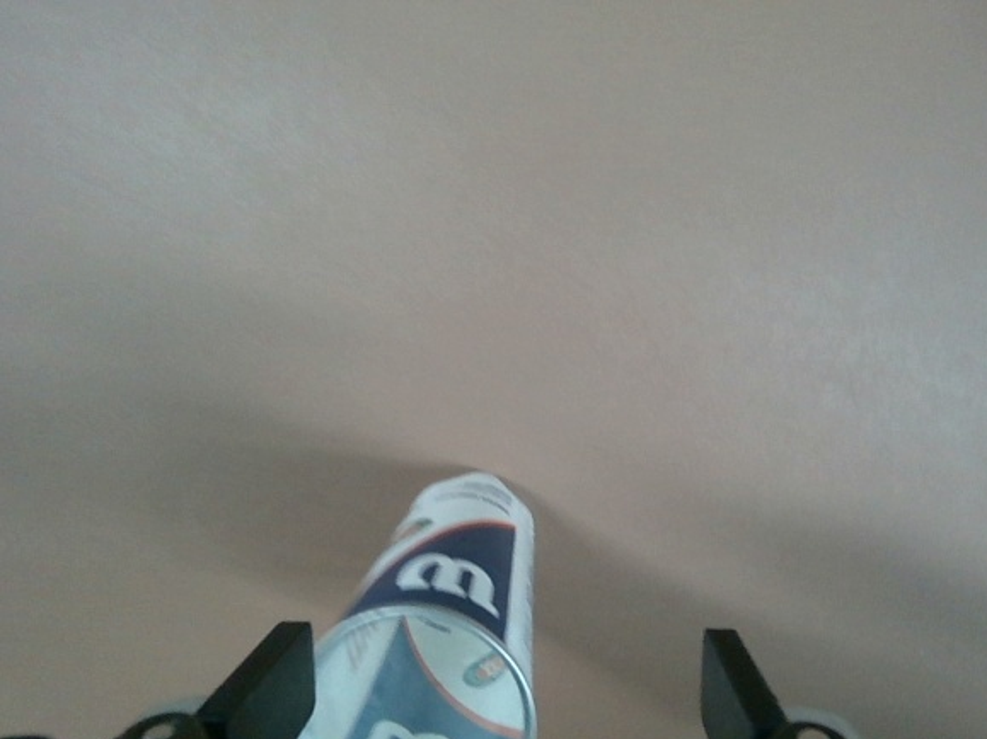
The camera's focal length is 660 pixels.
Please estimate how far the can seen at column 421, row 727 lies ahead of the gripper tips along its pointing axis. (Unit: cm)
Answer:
6.5 cm
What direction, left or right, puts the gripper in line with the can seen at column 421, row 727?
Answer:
left
